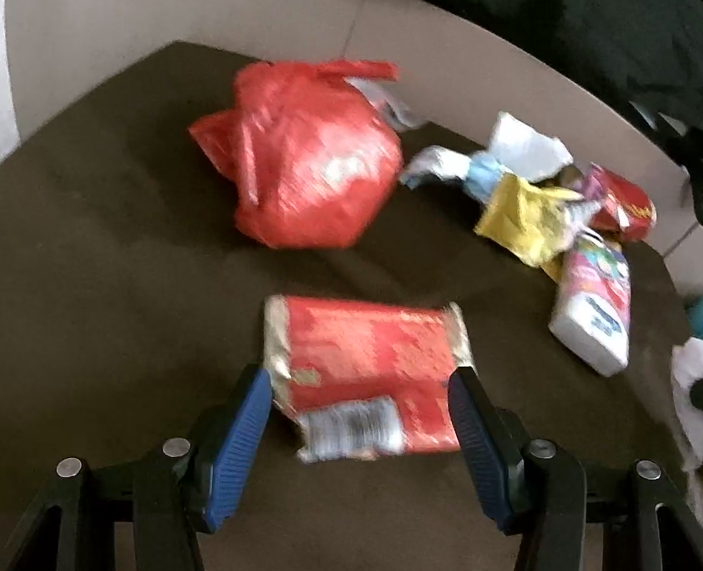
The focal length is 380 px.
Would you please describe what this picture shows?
A two-fingered gripper is positioned around a flat red packet on a dark brown surface, with a red plastic bag, crumpled wrappers and a small carton further back.
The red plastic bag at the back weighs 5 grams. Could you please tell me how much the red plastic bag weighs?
5 grams
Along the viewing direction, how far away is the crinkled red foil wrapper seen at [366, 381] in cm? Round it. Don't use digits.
Fourteen centimetres
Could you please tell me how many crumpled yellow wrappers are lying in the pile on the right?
One yellow wrapper
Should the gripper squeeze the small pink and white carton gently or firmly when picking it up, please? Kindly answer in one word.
Gently
